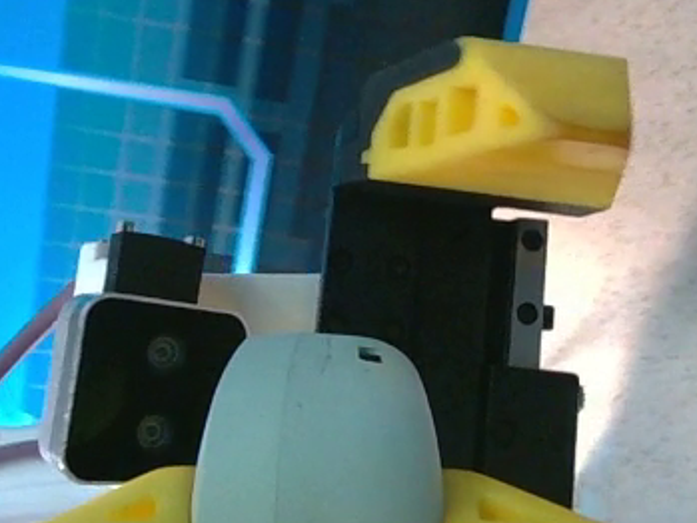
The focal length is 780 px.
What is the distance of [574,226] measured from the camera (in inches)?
22.39

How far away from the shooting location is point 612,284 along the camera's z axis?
510 mm

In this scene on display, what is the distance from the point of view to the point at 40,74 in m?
0.69

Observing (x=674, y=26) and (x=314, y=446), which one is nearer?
(x=314, y=446)

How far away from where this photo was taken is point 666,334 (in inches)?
17.71

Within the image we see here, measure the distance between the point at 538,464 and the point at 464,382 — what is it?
0.03 metres

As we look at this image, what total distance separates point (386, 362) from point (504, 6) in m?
0.74

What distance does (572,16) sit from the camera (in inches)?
24.02

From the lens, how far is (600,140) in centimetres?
13.1

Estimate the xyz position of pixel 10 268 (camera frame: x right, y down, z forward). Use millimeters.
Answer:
(-324, 7, 734)

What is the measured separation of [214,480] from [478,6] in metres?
0.74

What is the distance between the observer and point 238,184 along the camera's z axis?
2.475ft

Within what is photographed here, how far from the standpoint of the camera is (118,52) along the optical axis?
704 mm

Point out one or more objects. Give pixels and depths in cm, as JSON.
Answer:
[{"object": "case", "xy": [318, 488], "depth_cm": 7.6}]

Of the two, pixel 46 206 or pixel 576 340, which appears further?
pixel 46 206

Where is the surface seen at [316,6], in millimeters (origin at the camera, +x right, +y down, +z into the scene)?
(-31, -241, 727)

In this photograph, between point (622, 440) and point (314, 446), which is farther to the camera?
point (622, 440)

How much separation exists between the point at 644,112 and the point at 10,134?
540 mm
